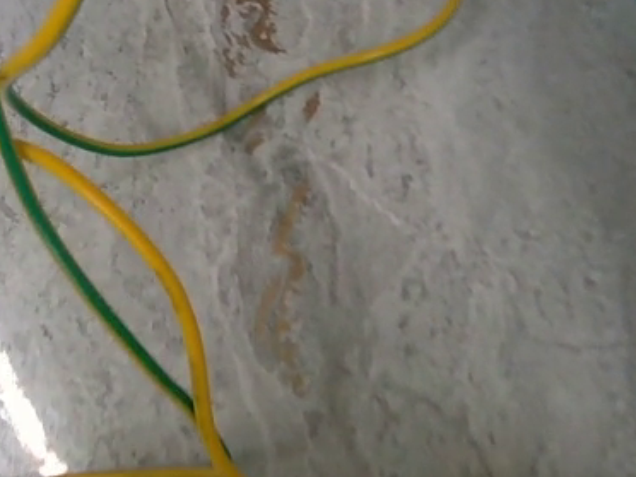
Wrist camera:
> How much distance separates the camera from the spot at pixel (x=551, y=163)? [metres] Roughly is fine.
Looks like 0.11 metres.
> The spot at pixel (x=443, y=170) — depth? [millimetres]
Around 107 millimetres.
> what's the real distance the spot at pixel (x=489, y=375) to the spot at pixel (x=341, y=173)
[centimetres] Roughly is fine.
Close to 4 centimetres.
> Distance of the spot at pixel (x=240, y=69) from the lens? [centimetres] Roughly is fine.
Its depth is about 11 centimetres.
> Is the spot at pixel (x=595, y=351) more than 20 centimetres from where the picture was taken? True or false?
false
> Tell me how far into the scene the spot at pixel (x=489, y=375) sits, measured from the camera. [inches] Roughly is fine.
Maybe 4 inches.
